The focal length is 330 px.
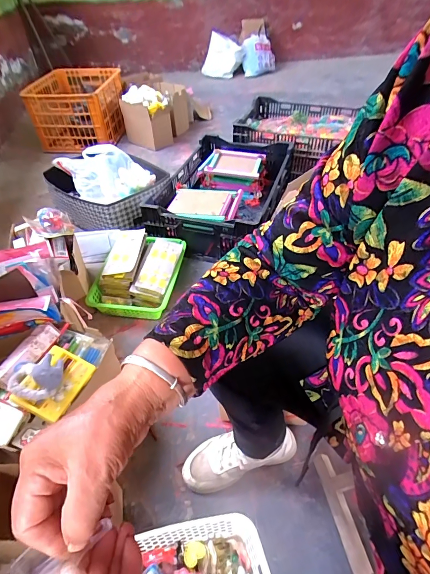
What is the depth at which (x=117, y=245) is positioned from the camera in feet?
3.374

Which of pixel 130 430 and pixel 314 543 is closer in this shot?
pixel 130 430

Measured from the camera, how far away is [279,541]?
614 millimetres

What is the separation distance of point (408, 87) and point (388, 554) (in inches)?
15.38

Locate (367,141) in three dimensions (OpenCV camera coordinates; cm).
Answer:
(10.3, -9.8, 22.3)

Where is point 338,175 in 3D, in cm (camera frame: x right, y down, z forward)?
(9.5, -8.6, 25.6)

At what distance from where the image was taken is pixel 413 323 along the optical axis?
0.215 m

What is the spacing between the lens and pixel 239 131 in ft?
4.718

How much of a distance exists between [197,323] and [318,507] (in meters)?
0.578

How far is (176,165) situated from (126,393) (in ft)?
5.473

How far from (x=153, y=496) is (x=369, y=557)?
413 mm

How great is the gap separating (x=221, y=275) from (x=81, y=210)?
3.401 feet

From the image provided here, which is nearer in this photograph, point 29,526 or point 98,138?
point 29,526

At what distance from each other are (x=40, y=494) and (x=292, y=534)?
587mm

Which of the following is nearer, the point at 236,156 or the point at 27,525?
the point at 27,525

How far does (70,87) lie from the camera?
87.99 inches

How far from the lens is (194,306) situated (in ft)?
0.992

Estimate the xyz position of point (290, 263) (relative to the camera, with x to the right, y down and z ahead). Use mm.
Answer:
(73, -23, 319)

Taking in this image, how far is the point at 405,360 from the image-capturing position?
0.221 meters

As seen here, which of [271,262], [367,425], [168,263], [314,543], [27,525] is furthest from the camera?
[168,263]

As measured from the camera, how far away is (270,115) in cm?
166.3

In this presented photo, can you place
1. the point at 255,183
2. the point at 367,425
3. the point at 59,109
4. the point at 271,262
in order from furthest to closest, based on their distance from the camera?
the point at 59,109, the point at 255,183, the point at 271,262, the point at 367,425

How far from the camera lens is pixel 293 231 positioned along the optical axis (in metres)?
0.303
